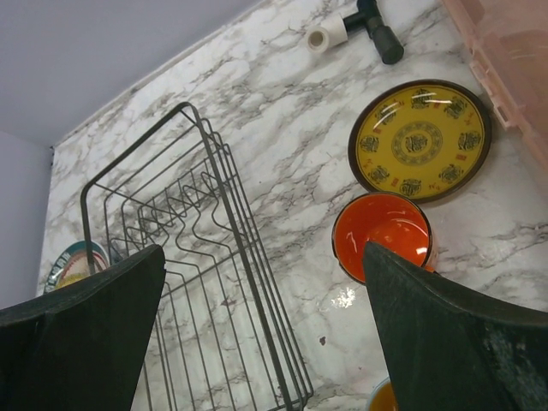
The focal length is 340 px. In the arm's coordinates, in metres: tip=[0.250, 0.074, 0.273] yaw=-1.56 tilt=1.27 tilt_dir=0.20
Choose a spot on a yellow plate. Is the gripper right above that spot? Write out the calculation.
Yellow plate: at (419, 143)
Spot straight below the gripper: (397, 295)
Error right in the picture: about 0.049 m
Error up in the picture: about 0.166 m
Picture right, in the arm's axes = (cos(yaw), sin(yaw)) = (cos(-1.56), sin(-1.56)) = (0.011, -1.000)
Picture up, in the arm's axes = (-sin(yaw), cos(yaw)) = (1.000, 0.011)
Move = error right * picture right + error up * picture up = 0.049 * (0.011, -1.000) + 0.166 * (1.000, 0.011) = (0.167, -0.047) m
Goal = tip + move = (0.250, 0.074) + (0.167, -0.047) = (0.417, 0.027) m
Distance to move = sqrt(0.167^2 + (-0.047)^2) = 0.173 m
Lined up (within 0.02 m)? 0.173 >= 0.02, so no
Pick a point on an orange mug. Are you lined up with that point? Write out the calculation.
Orange mug: at (387, 218)
Spot straight below the gripper: (397, 295)
Error right in the picture: about 0.013 m, after correcting for the viewing angle (in raw pixels, the point is left of the landing spot)
Error up in the picture: about 0.067 m
Picture right, in the arm's axes = (cos(yaw), sin(yaw)) = (cos(-1.56), sin(-1.56)) = (0.011, -1.000)
Picture up, in the arm's axes = (-sin(yaw), cos(yaw)) = (1.000, 0.011)
Move = error right * picture right + error up * picture up = 0.013 * (0.011, -1.000) + 0.067 * (1.000, 0.011) = (0.067, -0.012) m
Goal = tip + move = (0.250, 0.074) + (0.067, -0.012) = (0.317, 0.062) m
Distance to move = sqrt(0.067^2 + (-0.012)^2) = 0.068 m
Lined up (within 0.02 m)? 0.068 >= 0.02, so no
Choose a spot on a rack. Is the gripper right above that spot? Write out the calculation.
Rack: at (223, 351)
Spot straight below the gripper: (397, 295)
Error right in the picture: about -0.235 m
Error up in the picture: about -0.060 m
Picture right, in the arm's axes = (cos(yaw), sin(yaw)) = (cos(-1.56), sin(-1.56)) = (0.011, -1.000)
Picture up, in the arm's axes = (-sin(yaw), cos(yaw)) = (1.000, 0.011)
Move = error right * picture right + error up * picture up = -0.235 * (0.011, -1.000) + (-0.060) * (1.000, 0.011) = (-0.063, 0.234) m
Goal = tip + move = (0.250, 0.074) + (-0.063, 0.234) = (0.187, 0.308) m
Distance to move = sqrt((-0.063)^2 + 0.234^2) = 0.242 m
Lined up (within 0.02 m)? 0.242 >= 0.02, so no
